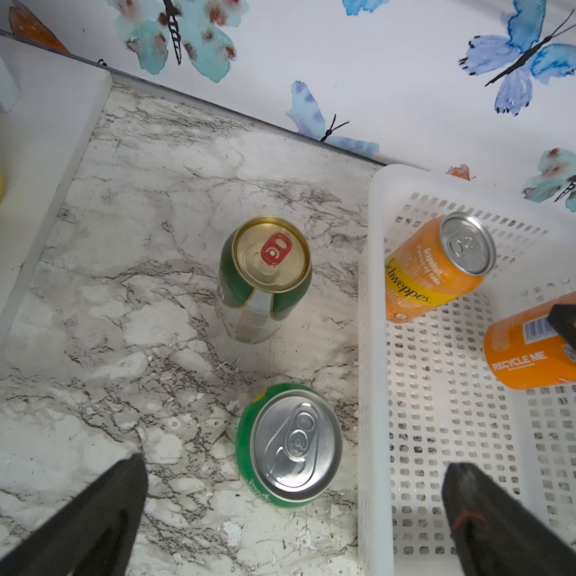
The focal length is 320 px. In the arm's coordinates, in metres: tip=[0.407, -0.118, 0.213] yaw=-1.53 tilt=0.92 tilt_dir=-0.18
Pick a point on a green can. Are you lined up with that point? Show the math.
Green can: at (287, 442)
Where the gripper would land if it went straight down: (247, 464)
Offset right in the picture ≈ 0.020 m
Offset up in the picture ≈ 0.010 m
Picture right, in the arm's axes = (cos(yaw), sin(yaw)) = (cos(-1.53), sin(-1.53)) = (0.041, -0.999)
Picture up, in the arm's axes = (-sin(yaw), cos(yaw)) = (0.999, 0.041)
Move = offset right × picture right + offset up × picture up = 0.020 × (0.041, -0.999) + 0.010 × (0.999, 0.041) = (0.011, -0.020) m
Goal = tip + move = (0.407, -0.118) + (0.011, -0.020) = (0.418, -0.138) m
Length of the move = √(0.011² + (-0.020)²) = 0.023 m
Lined up (within 0.02 m)? 0.023 ≥ 0.02, so no
